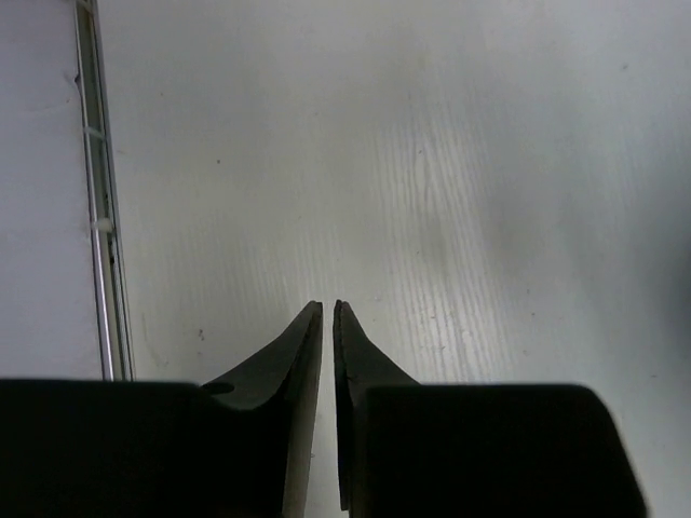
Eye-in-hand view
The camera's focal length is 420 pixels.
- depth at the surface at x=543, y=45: 0.276 m.
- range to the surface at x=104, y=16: 0.280 m.
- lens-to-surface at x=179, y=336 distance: 0.257 m.
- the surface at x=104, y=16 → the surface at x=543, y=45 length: 0.293 m.
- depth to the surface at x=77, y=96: 0.270 m.
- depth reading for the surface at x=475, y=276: 0.260 m.
